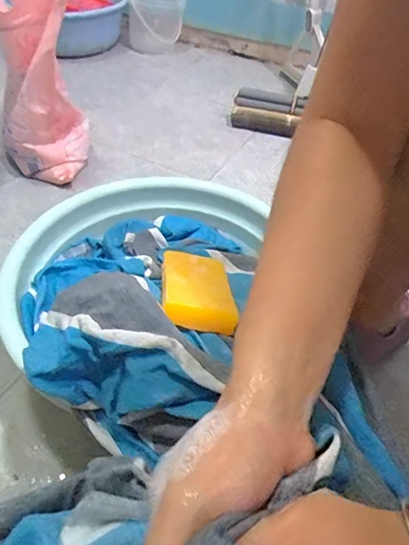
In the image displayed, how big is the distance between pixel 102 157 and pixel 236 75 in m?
0.525

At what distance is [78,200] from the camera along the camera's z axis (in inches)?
21.11

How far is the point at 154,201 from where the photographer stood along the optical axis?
57.2 cm

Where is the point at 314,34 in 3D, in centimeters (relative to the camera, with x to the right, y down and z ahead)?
(25.1, -54.1, 96.5)

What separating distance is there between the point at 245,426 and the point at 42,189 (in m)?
0.697

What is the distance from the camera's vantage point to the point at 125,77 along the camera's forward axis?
108.7 centimetres

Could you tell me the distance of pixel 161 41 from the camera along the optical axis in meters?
1.241

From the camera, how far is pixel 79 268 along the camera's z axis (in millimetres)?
487

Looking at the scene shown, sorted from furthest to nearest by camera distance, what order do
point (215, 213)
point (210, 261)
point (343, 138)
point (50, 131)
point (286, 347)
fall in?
point (50, 131)
point (215, 213)
point (210, 261)
point (343, 138)
point (286, 347)

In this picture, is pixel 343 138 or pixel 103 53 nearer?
pixel 343 138

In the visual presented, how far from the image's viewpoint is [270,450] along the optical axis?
20.4 centimetres

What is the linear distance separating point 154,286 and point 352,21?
10.28 inches

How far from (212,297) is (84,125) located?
0.566 meters

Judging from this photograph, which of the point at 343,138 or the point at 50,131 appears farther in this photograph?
the point at 50,131

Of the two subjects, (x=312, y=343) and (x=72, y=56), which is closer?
(x=312, y=343)

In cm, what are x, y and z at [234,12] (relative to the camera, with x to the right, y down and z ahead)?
(8.1, -70.7, 114.6)

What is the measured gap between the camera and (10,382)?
0.496m

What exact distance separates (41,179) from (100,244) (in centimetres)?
31.6

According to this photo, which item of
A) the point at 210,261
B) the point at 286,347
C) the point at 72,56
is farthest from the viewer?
the point at 72,56

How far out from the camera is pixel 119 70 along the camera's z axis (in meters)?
1.131

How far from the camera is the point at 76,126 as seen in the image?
0.762m

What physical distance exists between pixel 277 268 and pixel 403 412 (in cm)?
34.1

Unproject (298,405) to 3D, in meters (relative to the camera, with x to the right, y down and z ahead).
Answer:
(0.048, 0.068, 0.225)
